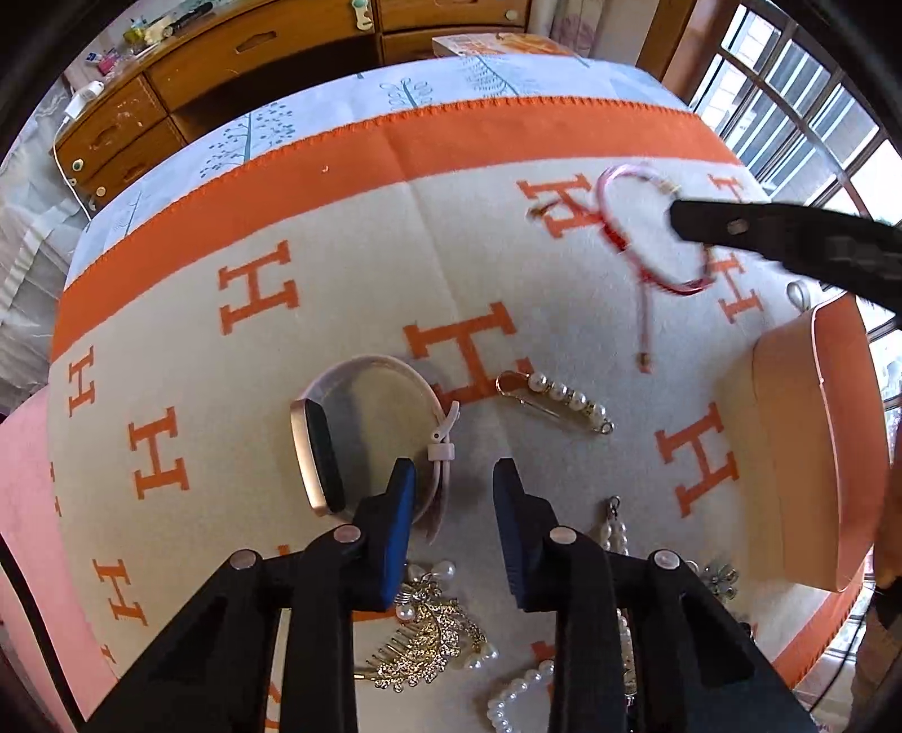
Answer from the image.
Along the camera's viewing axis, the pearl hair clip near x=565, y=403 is 0.14m out.
